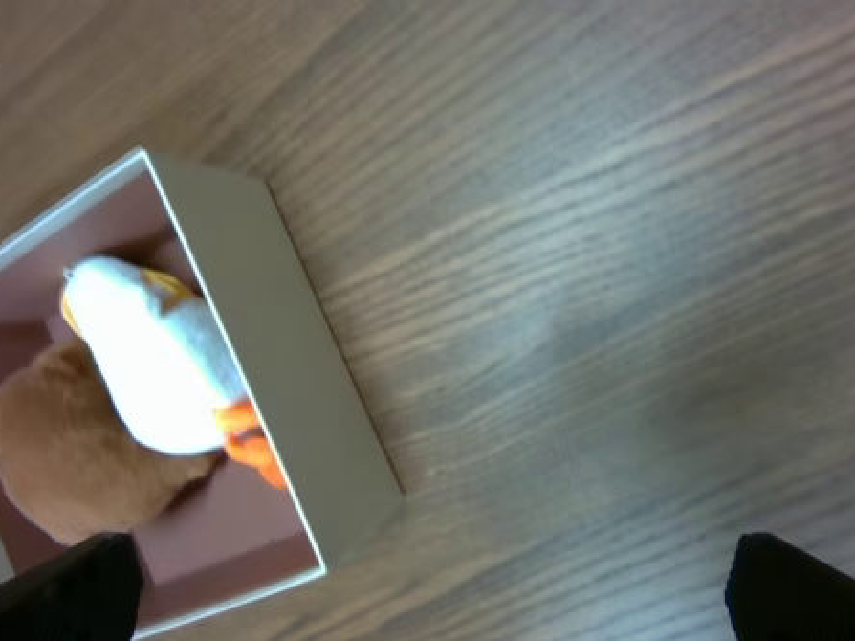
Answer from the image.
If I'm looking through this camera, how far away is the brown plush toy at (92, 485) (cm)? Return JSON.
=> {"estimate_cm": 30.6}
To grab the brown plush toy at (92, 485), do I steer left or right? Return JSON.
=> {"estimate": "left"}
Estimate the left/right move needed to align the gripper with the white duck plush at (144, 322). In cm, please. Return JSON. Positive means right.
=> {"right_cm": -13.5}
